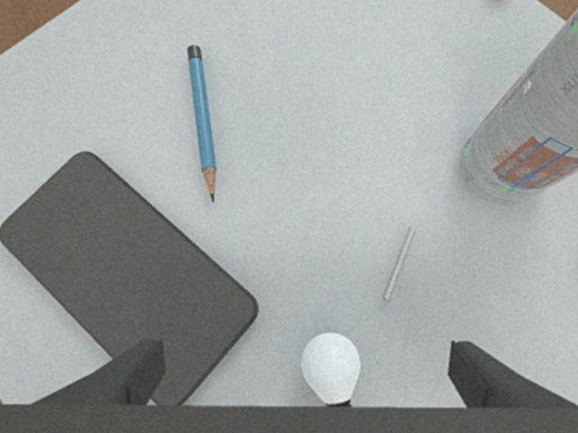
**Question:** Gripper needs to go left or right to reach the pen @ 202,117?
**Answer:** left

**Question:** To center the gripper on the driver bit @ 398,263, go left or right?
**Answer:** right

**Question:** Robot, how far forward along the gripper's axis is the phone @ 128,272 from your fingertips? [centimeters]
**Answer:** 8.7

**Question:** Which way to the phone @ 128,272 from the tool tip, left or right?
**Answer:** left

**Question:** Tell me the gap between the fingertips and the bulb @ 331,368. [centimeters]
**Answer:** 5.5

